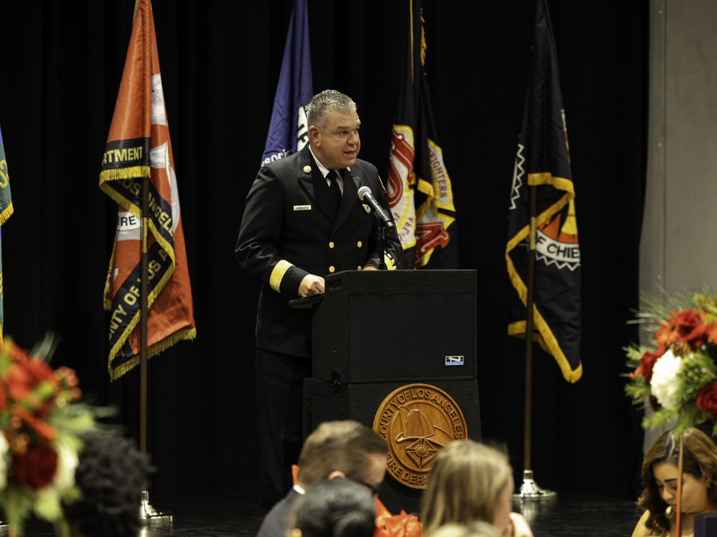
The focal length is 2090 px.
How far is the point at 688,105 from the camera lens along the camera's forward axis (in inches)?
494

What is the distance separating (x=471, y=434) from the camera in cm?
681

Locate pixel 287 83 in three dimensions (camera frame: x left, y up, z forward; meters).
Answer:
(0.37, 0.96, 10.87)

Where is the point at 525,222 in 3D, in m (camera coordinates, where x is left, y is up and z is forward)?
(-0.94, 0.26, 11.76)

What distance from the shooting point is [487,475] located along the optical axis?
4.01m

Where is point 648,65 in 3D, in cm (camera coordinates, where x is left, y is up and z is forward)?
(-177, 124, 1278)

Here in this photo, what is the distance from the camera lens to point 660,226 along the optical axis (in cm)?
1258

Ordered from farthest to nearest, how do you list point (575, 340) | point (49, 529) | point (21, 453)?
point (575, 340)
point (49, 529)
point (21, 453)

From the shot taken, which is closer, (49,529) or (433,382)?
(433,382)

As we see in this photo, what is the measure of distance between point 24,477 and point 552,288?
8.51 meters

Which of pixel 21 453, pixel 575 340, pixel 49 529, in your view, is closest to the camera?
pixel 21 453

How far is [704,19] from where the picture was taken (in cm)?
1255

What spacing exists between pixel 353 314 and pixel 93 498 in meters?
2.89

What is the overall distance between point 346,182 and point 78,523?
163 inches

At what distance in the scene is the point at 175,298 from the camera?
1027cm

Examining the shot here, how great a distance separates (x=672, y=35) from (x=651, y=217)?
3.64 ft

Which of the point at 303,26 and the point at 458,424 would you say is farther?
the point at 303,26

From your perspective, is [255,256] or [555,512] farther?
[555,512]

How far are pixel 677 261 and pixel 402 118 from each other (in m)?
2.16

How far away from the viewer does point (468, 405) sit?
683cm

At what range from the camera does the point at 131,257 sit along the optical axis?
33.1 ft

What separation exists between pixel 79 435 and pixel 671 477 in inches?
114

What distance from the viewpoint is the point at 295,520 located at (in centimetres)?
378
